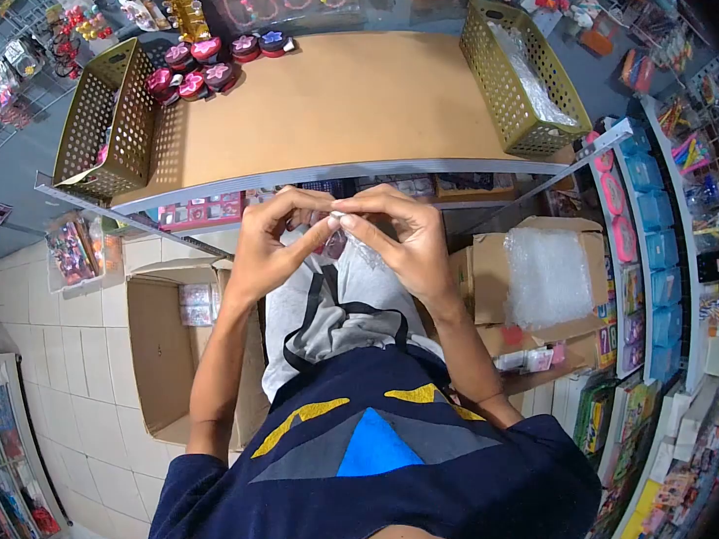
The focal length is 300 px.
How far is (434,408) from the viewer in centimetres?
30.2

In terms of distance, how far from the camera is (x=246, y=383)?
2.199 ft

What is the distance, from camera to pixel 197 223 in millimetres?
575

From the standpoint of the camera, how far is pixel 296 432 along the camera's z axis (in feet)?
0.93

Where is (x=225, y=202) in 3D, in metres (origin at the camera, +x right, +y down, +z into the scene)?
(-0.283, -0.145, 0.591)

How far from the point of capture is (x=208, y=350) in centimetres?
30.0

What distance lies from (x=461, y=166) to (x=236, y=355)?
1.390 feet

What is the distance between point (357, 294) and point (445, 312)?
353mm

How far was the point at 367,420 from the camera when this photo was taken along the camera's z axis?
0.29 meters

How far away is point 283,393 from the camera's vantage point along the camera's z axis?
1.462 feet

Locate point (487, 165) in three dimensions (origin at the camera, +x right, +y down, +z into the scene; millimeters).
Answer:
(219, -170, 453)

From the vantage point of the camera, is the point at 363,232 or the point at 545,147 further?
the point at 545,147

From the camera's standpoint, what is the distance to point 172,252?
44.88 inches

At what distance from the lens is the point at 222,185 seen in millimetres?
423

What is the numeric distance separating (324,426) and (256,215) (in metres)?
0.23

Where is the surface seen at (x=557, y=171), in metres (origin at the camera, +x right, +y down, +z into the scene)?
(0.404, -0.190, 0.485)

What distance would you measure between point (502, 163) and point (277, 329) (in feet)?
1.71

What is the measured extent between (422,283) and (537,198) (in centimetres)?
119.2

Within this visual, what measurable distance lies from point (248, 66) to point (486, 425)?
0.63 meters
